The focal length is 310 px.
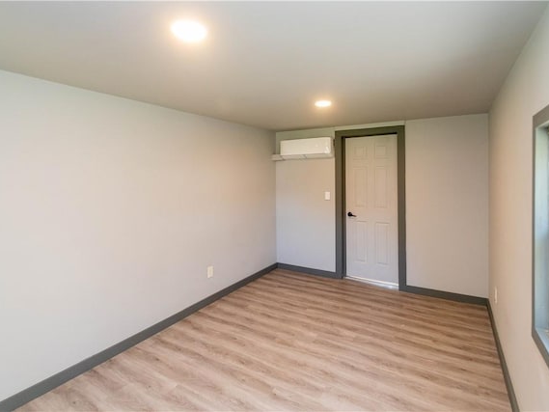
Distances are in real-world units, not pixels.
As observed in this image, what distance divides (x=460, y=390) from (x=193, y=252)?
8.60 ft

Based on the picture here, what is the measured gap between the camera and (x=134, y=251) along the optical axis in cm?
280

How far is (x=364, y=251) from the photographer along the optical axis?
4435 millimetres

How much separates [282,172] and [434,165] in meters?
2.12

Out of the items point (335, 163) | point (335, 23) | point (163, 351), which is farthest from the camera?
point (335, 163)

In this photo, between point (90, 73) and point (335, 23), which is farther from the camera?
point (90, 73)

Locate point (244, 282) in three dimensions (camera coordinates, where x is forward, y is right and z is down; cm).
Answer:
(426, -41, 103)

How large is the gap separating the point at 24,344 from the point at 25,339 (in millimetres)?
37

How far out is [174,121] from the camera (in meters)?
3.15

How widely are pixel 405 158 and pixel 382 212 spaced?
777 mm

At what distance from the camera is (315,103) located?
9.65ft

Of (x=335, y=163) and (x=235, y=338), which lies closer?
(x=235, y=338)

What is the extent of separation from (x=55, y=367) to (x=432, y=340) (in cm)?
303

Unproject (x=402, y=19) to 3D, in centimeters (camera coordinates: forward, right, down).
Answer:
(140, 57, -83)

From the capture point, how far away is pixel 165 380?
2.29 metres

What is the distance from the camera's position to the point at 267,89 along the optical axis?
8.04 feet

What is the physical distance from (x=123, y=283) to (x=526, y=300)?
112 inches

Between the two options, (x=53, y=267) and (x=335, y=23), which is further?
(x=53, y=267)

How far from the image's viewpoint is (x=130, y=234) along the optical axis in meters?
2.76

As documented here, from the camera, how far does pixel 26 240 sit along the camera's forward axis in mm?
2098

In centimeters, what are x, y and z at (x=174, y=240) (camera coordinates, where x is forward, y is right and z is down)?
(318, -102, 35)

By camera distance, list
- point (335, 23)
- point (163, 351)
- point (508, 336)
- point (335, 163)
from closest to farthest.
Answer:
point (335, 23) → point (508, 336) → point (163, 351) → point (335, 163)

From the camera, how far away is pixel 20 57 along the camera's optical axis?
5.87 feet
